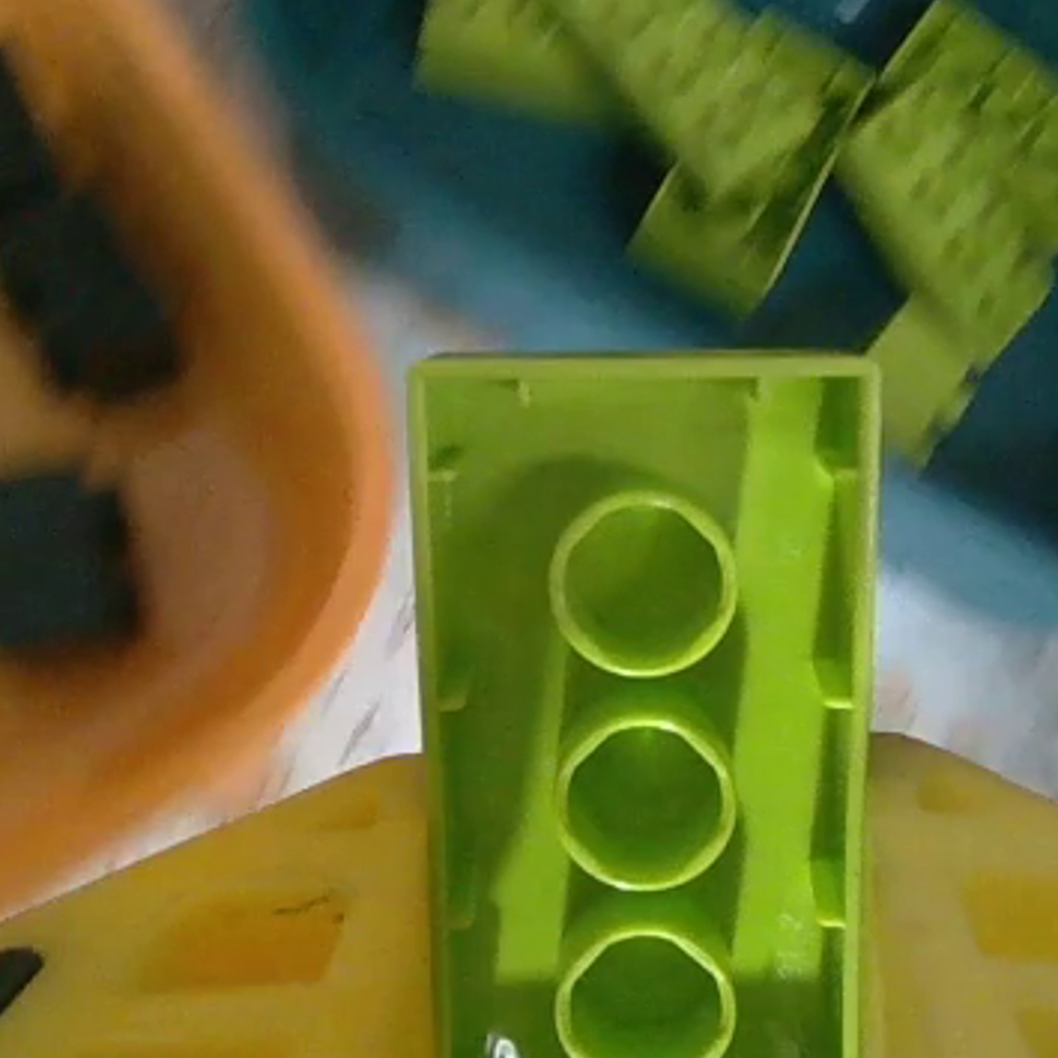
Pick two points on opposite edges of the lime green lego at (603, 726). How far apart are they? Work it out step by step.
Actual size ≈ 2.8 cm
Opposite edges: (425, 726), (865, 726)
Size in pixels = 865 − 425 = 440 px
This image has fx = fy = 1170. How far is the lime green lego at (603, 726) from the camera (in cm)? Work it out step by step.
Distance from the camera = focal length × actual size / size in pixels = 1170 × 2.8 / 440 = 7.4 cm
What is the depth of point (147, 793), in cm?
15.1
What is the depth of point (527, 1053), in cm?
7.7
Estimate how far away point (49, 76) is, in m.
0.234
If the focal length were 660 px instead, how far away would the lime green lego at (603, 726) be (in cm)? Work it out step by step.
Distance from the camera = focal length × actual size / size in pixels = 660 × 2.8 / 440 = 4.2 cm
